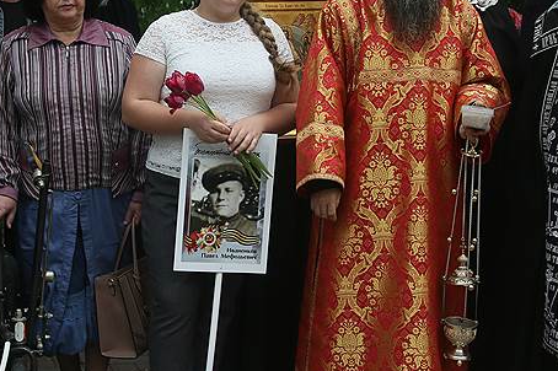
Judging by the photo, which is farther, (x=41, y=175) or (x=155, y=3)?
(x=155, y=3)

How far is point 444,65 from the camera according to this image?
4189mm

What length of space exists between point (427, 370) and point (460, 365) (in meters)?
0.22

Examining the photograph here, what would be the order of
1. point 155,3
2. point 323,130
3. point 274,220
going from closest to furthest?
point 323,130 → point 274,220 → point 155,3

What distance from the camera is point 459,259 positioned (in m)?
4.13

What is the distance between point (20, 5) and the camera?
16.8ft

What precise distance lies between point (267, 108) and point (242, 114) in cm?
14

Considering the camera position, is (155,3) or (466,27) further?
(155,3)

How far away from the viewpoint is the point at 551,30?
4250 mm

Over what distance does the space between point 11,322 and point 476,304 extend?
183cm

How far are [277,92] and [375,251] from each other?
0.78 metres

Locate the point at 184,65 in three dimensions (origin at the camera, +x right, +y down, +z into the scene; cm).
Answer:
(-36, -46, 424)

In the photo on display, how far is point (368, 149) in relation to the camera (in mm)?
4196

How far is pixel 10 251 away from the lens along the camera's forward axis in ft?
15.3

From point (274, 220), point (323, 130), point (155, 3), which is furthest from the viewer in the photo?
point (155, 3)

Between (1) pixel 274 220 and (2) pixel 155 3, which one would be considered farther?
(2) pixel 155 3

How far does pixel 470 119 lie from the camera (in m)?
4.01

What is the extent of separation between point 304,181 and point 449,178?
0.58 metres

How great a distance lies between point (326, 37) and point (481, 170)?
2.61 ft

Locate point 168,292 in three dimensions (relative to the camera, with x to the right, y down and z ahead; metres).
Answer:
(-0.43, 0.42, 4.37)

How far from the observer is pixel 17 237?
4.57 meters

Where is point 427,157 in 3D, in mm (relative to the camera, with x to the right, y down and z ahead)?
(553, -103, 4176)

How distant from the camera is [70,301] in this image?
456 centimetres
